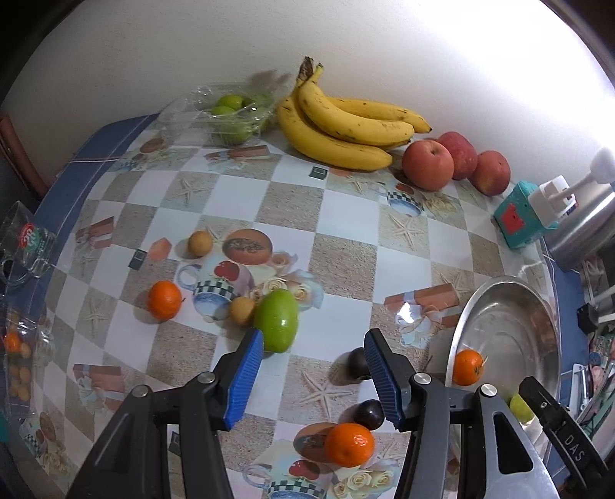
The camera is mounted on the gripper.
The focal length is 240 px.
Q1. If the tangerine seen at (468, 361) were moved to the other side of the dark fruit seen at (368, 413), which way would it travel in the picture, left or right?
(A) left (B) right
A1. (A)

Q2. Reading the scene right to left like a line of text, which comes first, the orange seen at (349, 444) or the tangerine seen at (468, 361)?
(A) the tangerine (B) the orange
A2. (A)

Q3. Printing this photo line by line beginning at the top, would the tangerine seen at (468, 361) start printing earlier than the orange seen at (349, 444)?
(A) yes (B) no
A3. (A)

